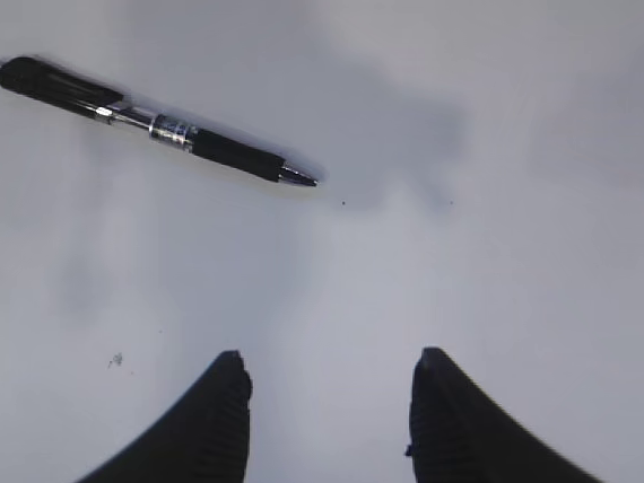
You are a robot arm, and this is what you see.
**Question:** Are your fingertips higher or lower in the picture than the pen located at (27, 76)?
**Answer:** Lower

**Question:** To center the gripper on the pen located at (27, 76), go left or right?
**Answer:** Left

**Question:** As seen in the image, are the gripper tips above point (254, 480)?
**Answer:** Yes

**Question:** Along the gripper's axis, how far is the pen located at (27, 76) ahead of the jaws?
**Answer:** 146 millimeters

